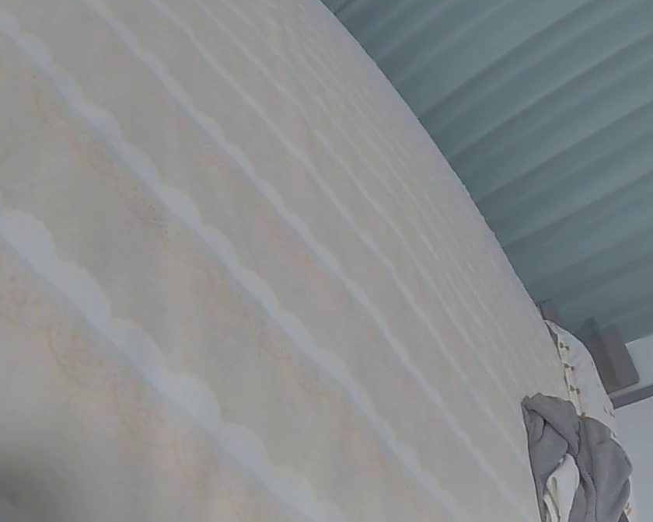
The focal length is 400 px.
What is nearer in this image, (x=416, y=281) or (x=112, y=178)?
(x=112, y=178)

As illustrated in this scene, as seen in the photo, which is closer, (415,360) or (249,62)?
(415,360)

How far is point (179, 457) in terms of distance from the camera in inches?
4.73

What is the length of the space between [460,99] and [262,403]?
4.574 feet

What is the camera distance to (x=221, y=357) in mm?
160

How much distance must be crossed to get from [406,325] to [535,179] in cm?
130.3

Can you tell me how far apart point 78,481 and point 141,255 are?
93 mm

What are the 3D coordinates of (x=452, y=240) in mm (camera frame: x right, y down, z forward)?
(198, -37, 642)

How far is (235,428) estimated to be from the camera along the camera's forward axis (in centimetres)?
14.6

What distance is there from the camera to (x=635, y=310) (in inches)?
58.94

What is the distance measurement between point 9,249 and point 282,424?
129mm

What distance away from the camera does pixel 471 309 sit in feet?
1.744

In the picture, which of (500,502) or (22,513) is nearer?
(22,513)

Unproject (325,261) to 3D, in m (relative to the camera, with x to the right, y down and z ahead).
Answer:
(-0.001, 0.000, 0.270)

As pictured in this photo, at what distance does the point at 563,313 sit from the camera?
1594 mm

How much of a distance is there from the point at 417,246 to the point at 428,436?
0.237 m

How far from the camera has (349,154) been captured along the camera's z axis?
43.4 centimetres

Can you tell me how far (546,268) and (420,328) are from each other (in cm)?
141.3

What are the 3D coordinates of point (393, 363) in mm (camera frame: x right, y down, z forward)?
(48, 70, 275)

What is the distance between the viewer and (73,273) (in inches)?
5.03

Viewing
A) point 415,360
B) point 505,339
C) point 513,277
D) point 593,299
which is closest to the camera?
point 415,360

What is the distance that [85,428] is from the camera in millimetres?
102

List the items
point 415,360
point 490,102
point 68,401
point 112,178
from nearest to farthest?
point 68,401 → point 112,178 → point 415,360 → point 490,102
